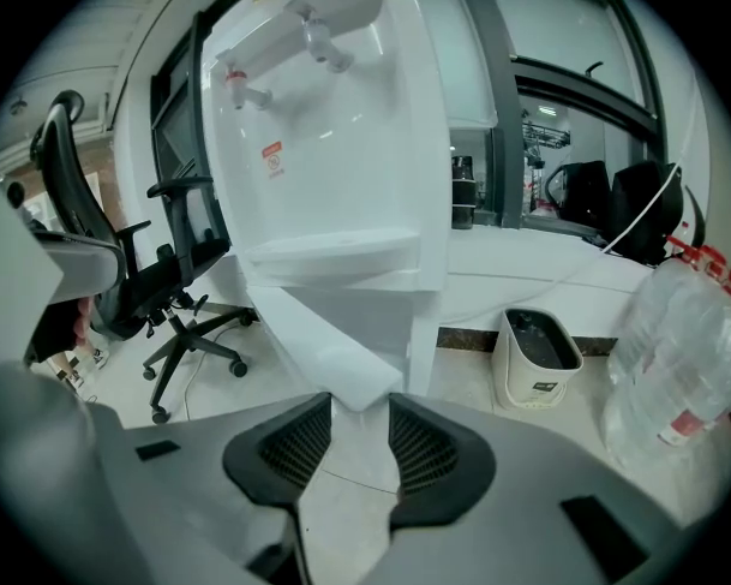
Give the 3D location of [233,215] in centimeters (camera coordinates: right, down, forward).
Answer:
(-18.1, -10.7, 20.7)

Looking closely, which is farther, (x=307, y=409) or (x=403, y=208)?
(x=403, y=208)

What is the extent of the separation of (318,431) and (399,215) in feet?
0.61

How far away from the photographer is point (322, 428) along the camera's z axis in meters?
0.09

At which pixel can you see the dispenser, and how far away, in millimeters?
(339, 169), 168 millimeters

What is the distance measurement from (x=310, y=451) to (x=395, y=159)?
225 mm

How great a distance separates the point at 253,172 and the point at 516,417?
733mm

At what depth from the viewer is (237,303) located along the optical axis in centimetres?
86.8

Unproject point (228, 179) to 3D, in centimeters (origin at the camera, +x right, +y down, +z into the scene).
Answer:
(-18.2, -15.3, 18.7)

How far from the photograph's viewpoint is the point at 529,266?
39.0 cm

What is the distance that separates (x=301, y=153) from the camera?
6.65 inches

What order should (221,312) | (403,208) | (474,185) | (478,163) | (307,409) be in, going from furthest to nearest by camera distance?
1. (221,312)
2. (478,163)
3. (474,185)
4. (403,208)
5. (307,409)

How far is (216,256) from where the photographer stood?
587mm

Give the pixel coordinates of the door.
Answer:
[327,344]

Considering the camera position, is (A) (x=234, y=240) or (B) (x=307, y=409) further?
(A) (x=234, y=240)

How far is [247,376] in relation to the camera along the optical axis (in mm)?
557

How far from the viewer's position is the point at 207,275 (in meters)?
0.86

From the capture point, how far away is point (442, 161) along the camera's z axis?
0.12 m

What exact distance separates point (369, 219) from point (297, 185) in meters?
0.10
